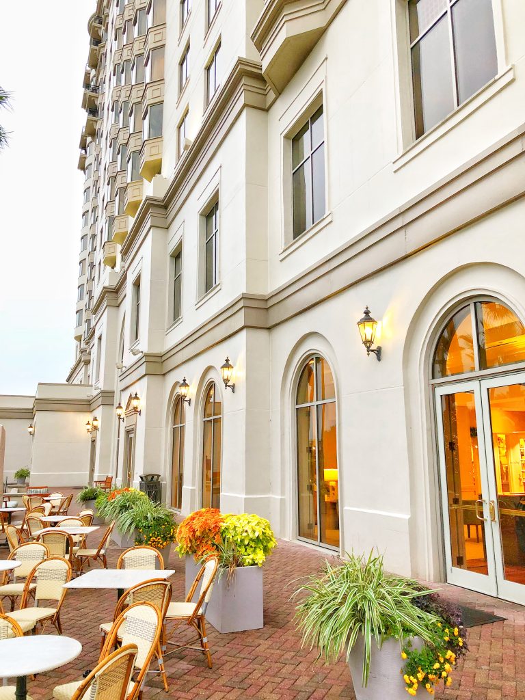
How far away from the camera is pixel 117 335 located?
31.1 m

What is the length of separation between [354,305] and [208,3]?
13938mm

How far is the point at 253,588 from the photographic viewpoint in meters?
5.96

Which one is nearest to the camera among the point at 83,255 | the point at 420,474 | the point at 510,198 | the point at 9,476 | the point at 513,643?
the point at 513,643

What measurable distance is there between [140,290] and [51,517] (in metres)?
13.5

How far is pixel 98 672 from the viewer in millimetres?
2969

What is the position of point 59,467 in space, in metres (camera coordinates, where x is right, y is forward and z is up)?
(-12.48, 33.47, -7.22)

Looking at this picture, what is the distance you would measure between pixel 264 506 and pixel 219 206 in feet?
27.1

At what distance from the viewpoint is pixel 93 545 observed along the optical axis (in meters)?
11.5

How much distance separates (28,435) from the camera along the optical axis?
141 feet

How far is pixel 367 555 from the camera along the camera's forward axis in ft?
27.6

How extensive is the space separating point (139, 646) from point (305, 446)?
7.16m

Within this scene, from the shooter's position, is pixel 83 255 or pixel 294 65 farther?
pixel 83 255

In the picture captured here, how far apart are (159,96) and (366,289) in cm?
1798

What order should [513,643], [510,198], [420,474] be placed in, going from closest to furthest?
[513,643] < [510,198] < [420,474]

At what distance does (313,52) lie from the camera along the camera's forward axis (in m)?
11.3

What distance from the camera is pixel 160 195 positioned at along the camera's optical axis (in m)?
20.7

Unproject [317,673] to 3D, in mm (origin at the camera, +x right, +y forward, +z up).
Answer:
(475, 4691, -2793)

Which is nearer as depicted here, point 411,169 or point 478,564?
point 478,564

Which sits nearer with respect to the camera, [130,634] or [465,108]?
[130,634]

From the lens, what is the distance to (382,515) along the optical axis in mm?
8047

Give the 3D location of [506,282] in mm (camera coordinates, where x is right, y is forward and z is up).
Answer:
(2898, 6465, 801)

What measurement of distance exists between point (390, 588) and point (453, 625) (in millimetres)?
470
